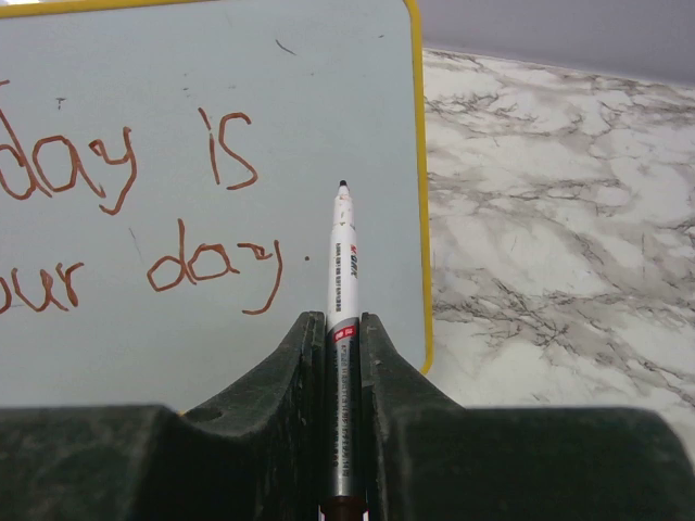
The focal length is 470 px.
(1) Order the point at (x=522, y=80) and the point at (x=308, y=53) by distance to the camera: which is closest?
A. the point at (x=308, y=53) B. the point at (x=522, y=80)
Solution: A. the point at (x=308, y=53)
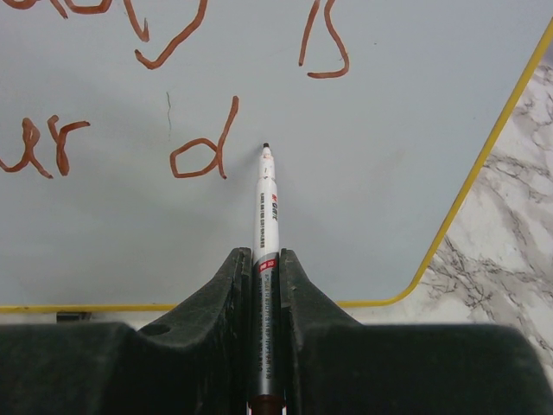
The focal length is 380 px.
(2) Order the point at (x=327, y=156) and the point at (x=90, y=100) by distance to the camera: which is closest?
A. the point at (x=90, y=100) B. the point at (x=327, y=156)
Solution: A. the point at (x=90, y=100)
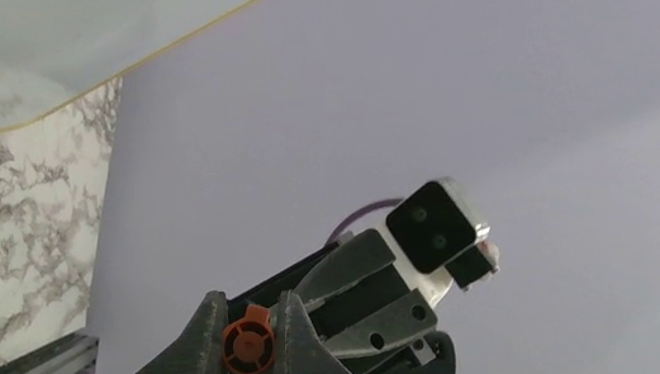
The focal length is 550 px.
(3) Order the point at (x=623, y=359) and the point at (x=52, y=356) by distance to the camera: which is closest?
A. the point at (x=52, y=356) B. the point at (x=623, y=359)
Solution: A. the point at (x=52, y=356)
